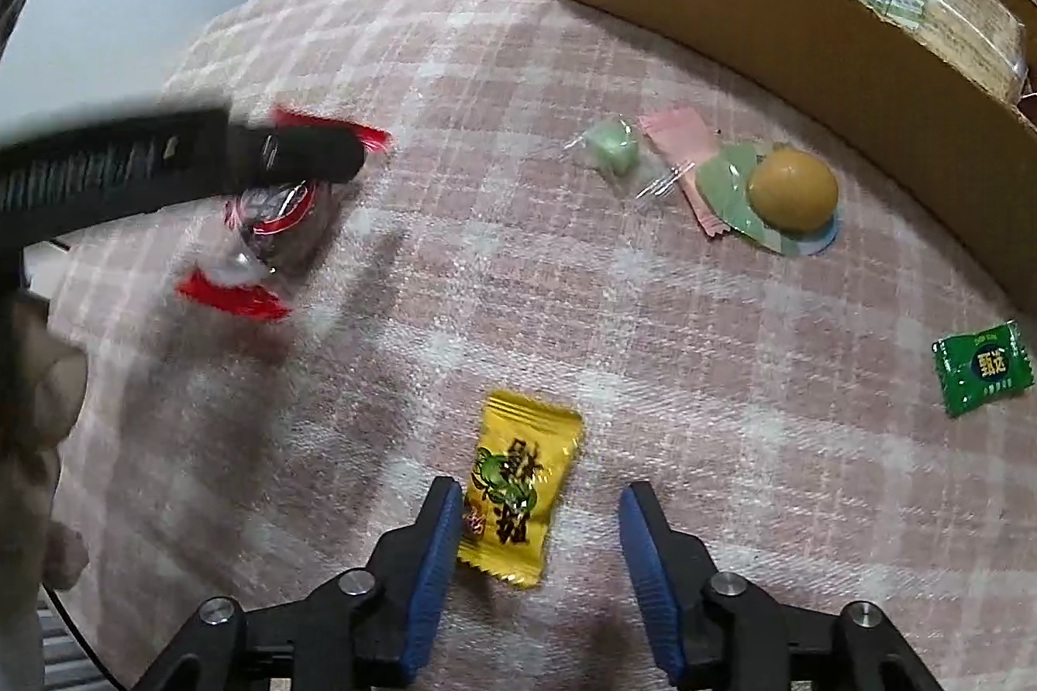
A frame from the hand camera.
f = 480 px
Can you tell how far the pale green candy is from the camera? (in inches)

5.5 in.

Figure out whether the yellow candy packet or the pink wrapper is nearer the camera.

The yellow candy packet.

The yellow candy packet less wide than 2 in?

Yes.

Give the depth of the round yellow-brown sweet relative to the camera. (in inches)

4.7 in.

